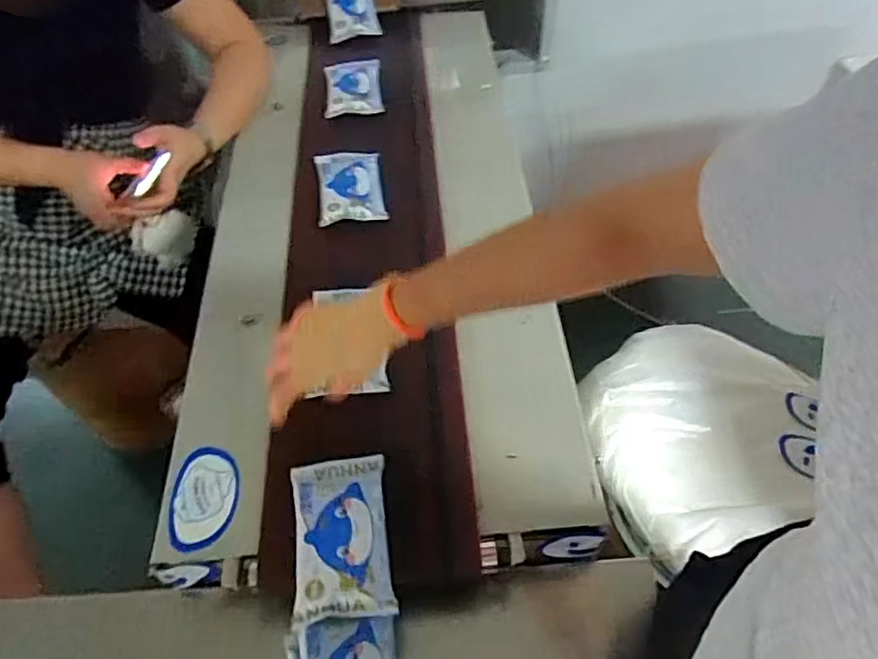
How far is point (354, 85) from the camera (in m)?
1.02
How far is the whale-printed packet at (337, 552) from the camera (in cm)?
55.3
